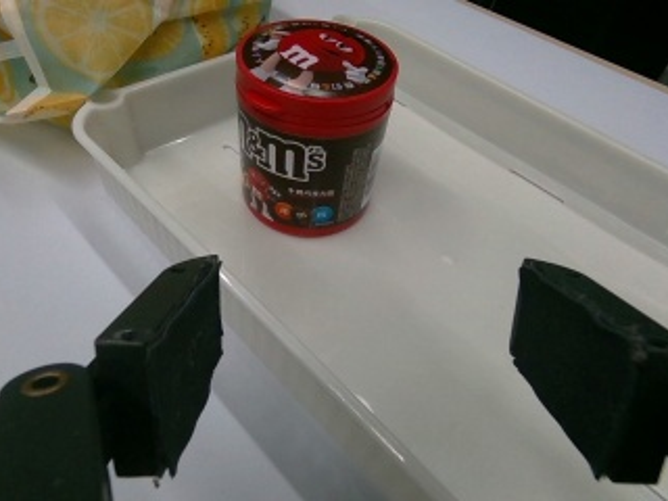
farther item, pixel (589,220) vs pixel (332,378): Pixel (589,220)
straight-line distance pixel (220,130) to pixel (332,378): 7.2 inches
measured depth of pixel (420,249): 8.7 inches
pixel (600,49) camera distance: 52.1 inches
